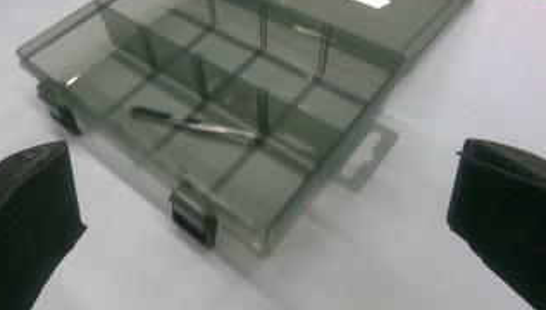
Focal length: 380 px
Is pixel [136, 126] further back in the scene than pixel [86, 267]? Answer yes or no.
Yes

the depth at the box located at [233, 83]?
Maybe 21.6 cm.

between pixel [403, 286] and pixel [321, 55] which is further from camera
Pixel [321, 55] sits farther back.

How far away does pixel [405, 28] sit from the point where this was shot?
Its depth is about 28.7 cm.

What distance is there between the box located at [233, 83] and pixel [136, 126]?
Best guess: 7.2 cm.

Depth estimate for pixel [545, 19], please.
It's about 29.2 cm away.

